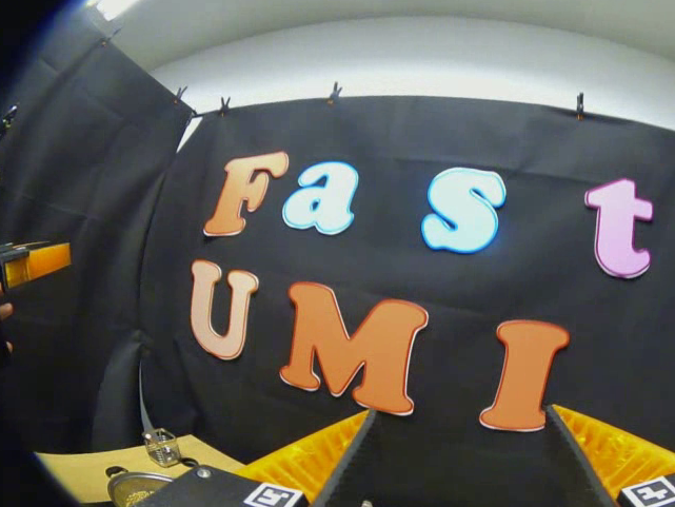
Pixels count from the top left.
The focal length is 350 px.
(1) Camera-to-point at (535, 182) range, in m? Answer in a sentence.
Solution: The point at (535, 182) appears at a camera distance of 0.649 metres.
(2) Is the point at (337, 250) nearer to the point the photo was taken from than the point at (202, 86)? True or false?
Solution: True
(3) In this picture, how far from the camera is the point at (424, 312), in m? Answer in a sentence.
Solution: The point at (424, 312) has a depth from the camera of 0.681 metres.
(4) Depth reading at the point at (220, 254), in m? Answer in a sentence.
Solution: The range from the camera to the point at (220, 254) is 0.971 metres.
